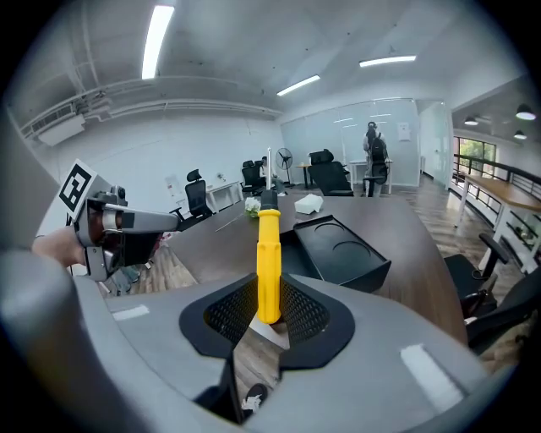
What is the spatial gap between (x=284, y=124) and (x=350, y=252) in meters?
5.145

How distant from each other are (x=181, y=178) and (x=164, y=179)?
37.7 cm

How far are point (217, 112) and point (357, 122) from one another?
12.734ft

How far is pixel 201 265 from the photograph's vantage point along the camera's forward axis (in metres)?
0.397

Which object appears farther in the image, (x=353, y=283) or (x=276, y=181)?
(x=276, y=181)

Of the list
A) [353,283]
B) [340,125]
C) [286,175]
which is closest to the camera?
[353,283]

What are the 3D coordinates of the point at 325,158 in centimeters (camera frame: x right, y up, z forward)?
(66.3, 69.2, 149.7)

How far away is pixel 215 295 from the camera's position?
6.3 cm

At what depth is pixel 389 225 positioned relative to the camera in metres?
0.388

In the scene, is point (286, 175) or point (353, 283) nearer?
point (353, 283)

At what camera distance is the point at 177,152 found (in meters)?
2.340

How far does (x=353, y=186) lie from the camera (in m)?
3.241

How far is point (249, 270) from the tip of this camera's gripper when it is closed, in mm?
282

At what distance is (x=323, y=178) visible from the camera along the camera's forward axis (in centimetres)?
142.3

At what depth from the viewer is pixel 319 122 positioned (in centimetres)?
334.9

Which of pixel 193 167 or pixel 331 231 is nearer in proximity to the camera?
pixel 331 231

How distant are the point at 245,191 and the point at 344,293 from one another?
3751 mm

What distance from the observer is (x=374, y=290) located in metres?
0.213

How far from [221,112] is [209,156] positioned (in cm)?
138.7

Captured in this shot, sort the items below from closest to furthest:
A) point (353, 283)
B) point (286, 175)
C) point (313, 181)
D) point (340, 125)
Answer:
point (353, 283) < point (340, 125) < point (313, 181) < point (286, 175)

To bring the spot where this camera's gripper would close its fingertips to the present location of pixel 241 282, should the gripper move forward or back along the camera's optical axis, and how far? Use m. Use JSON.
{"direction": "back", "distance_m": 0.021}

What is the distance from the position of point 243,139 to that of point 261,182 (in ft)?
4.822

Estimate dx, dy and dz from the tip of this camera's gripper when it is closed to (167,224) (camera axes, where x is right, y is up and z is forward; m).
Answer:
(-0.132, 0.037, 0.033)

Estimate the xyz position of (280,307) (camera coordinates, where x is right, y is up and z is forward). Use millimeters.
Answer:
(6, -85, 99)

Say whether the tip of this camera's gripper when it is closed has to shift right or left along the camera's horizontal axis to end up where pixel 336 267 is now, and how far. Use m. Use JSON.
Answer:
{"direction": "right", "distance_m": 0.133}

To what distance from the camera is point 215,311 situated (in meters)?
0.055

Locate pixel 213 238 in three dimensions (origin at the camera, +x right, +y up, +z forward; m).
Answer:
(-0.289, -0.123, 0.578)
